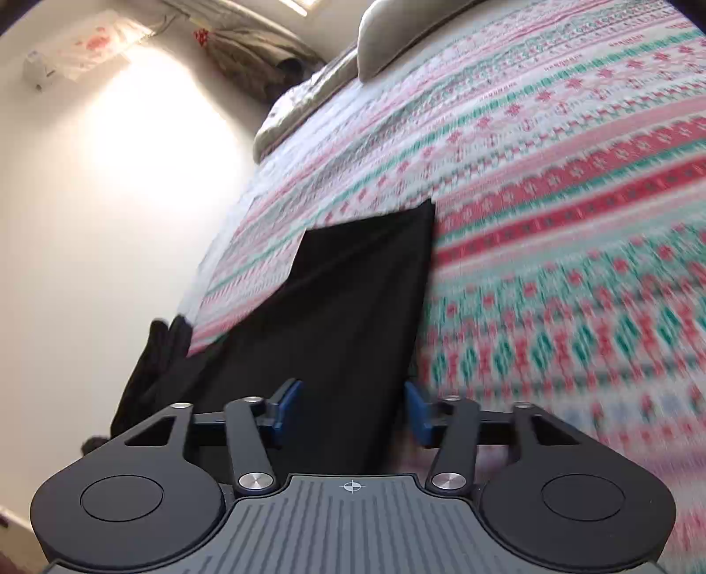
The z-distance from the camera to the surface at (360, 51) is 612 mm.
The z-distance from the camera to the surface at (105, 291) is 1153 mm.
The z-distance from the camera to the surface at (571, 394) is 94 mm.
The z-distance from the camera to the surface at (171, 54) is 1539 mm.
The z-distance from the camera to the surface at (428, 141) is 266 mm.
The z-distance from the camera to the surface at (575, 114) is 144 mm.
